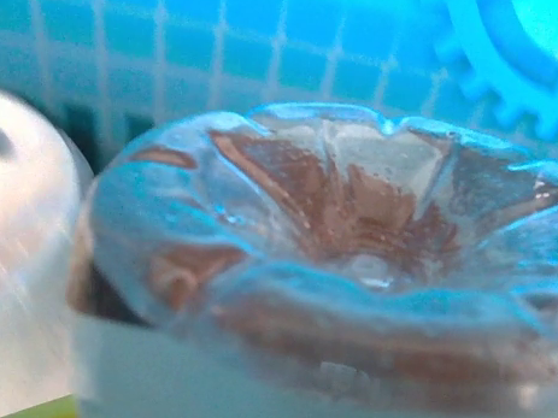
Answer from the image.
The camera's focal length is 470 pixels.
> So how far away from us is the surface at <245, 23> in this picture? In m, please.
0.300 m
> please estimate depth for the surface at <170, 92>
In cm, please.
33.3 cm
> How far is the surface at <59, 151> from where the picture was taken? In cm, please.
29.4 cm
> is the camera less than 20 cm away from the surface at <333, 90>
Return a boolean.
false
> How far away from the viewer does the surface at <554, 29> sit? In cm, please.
28.9 cm
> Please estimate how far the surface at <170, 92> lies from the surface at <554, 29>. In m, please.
0.259 m
